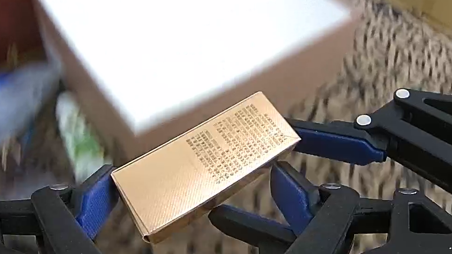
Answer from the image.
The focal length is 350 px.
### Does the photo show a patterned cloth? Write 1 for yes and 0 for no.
1

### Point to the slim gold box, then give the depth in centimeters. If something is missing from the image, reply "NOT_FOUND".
x=203, y=167, 13 cm

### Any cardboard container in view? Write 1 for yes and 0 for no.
1

